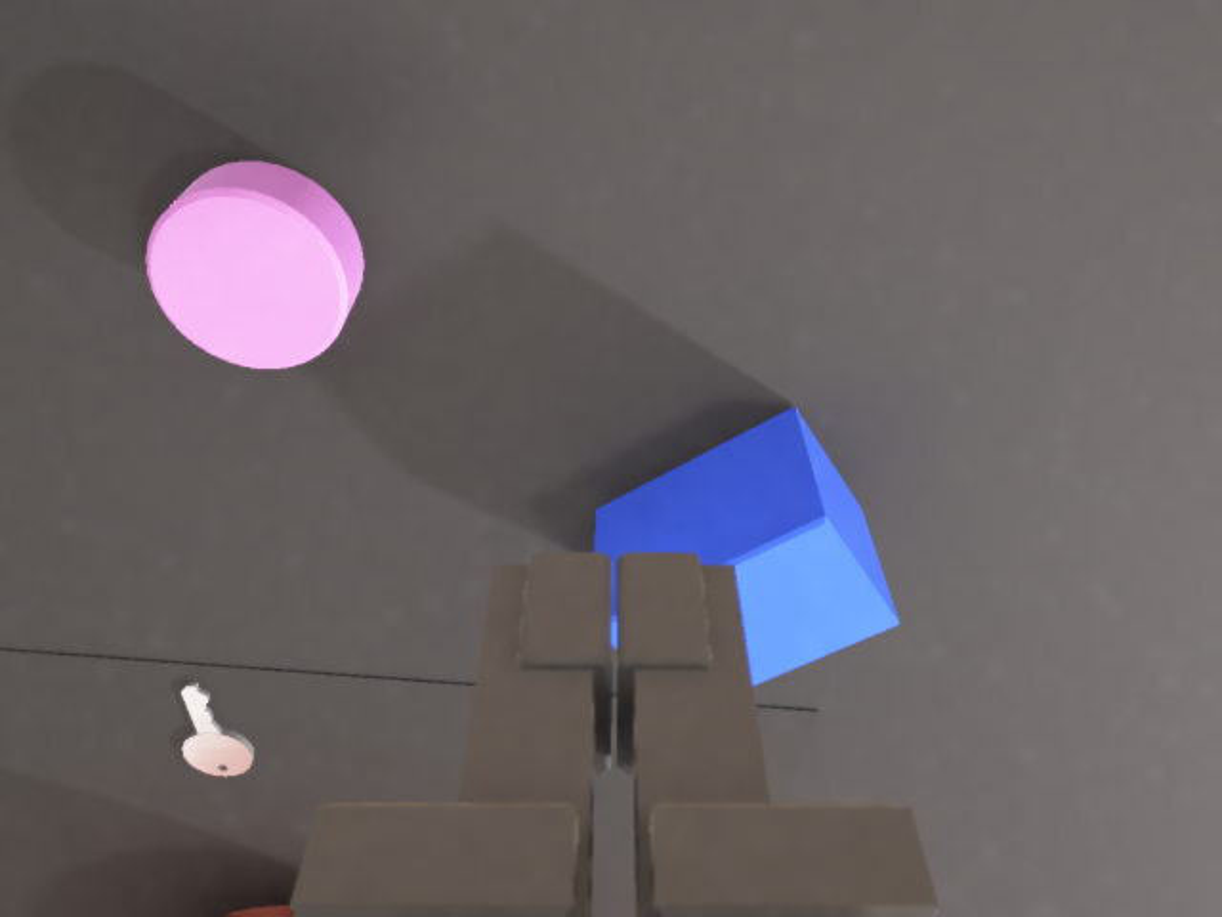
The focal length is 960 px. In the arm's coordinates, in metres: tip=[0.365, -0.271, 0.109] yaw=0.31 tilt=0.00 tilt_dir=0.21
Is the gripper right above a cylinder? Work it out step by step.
Cylinder: at (256, 264)
Going straight down, the gripper lands at: (613, 170)
Gap right in the picture ≈ -0.085 m
Gap up in the picture ≈ -0.016 m
Picture right, in the arm's axes = (cos(yaw), sin(yaw)) = (cos(0.31), sin(0.31)) = (0.952, 0.305)
Picture up, in the arm's axes = (-sin(yaw), cos(yaw)) = (-0.305, 0.952)
Move = gap right × picture right + gap up × picture up = -0.085 × (0.952, 0.305) + (-0.016) × (-0.305, 0.952) = (-0.076, -0.041) m
Goal = tip + move = (0.365, -0.271) + (-0.076, -0.041) = (0.289, -0.312) m
Length of the move = √((-0.076)² + (-0.041)²) = 0.086 m
Lined up (within 0.02 m)? 0.086 ≥ 0.02, so no
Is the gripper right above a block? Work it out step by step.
Block: at (772, 541)
Going straight down, the gripper lands at: (613, 170)
Gap right in the picture ≈ 0.039 m
Gap up in the picture ≈ -0.077 m
Picture right, in the arm's axes = (cos(yaw), sin(yaw)) = (cos(0.31), sin(0.31)) = (0.952, 0.305)
Picture up, in the arm's axes = (-sin(yaw), cos(yaw)) = (-0.305, 0.952)
Move = gap right × picture right + gap up × picture up = 0.039 × (0.952, 0.305) + (-0.077) × (-0.305, 0.952) = (0.061, -0.061) m
Goal = tip + move = (0.365, -0.271) + (0.061, -0.061) = (0.426, -0.332) m
Length of the move = √(0.061² + (-0.061)²) = 0.086 m
Lined up (within 0.02 m)? 0.086 ≥ 0.02, so no
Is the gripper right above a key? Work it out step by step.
Key: at (212, 740)
Going straight down, the gripper lands at: (613, 170)
Gap right in the picture ≈ -0.149 m
Gap up in the picture ≈ -0.215 m
Picture right, in the arm's axes = (cos(yaw), sin(yaw)) = (cos(0.31), sin(0.31)) = (0.952, 0.305)
Picture up, in the arm's axes = (-sin(yaw), cos(yaw)) = (-0.305, 0.952)
Move = gap right × picture right + gap up × picture up = -0.149 × (0.952, 0.305) + (-0.215) × (-0.305, 0.952) = (-0.076, -0.250) m
Goal = tip + move = (0.365, -0.271) + (-0.076, -0.250) = (0.289, -0.521) m
Length of the move = √((-0.076)² + (-0.250)²) = 0.261 m
Lined up (within 0.02 m)? 0.261 ≥ 0.02, so no
